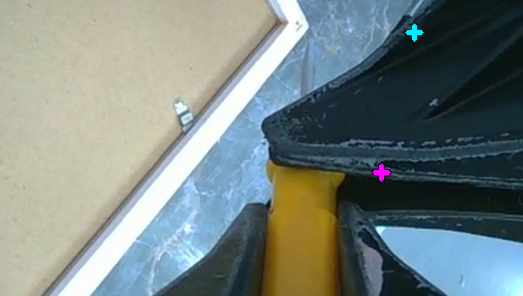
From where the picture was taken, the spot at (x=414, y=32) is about 5.7 inches away.
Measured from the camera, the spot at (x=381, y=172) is 5.2 inches away.
